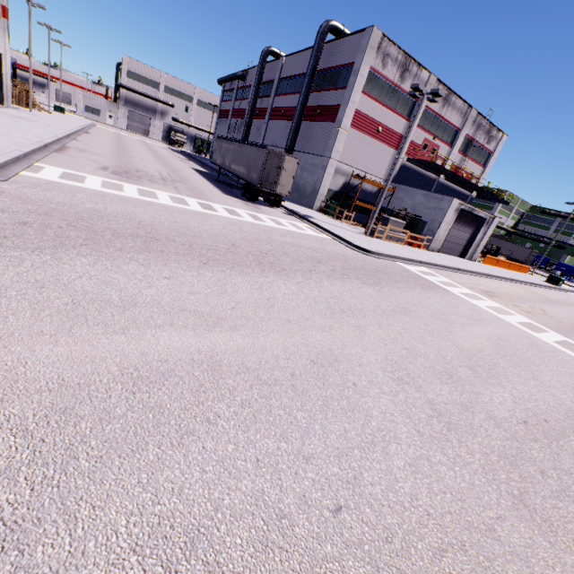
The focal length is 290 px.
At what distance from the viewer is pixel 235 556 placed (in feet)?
7.52

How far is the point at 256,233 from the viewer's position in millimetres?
12766

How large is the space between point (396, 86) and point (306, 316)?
29.0m

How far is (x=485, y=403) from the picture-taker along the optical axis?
5.61 metres

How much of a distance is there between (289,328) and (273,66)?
4351cm

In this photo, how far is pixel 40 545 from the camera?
2018mm

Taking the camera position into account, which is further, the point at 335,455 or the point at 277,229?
the point at 277,229

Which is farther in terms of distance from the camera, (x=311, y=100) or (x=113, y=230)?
(x=311, y=100)

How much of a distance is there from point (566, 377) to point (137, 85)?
89.4 m

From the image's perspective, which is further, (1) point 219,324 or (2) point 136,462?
(1) point 219,324

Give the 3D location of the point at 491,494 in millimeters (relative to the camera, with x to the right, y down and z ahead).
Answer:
(2595, 2630, 3635)

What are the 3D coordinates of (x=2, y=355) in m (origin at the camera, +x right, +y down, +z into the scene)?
(-3.27, 0.79, 3.29)

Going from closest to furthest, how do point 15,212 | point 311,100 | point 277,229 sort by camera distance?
point 15,212 → point 277,229 → point 311,100

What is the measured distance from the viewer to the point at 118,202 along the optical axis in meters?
10.6

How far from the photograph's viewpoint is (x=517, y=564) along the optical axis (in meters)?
2.93

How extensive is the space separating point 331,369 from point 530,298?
2314 centimetres

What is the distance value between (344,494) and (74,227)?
820cm

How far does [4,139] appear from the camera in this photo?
1332 cm

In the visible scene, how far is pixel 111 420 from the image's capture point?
9.84ft

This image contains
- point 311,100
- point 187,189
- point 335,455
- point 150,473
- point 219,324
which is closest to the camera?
point 150,473

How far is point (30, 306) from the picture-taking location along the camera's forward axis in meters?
4.18

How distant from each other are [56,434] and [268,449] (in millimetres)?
2091

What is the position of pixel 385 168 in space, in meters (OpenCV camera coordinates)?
(10.27, -12.43, 30.02)
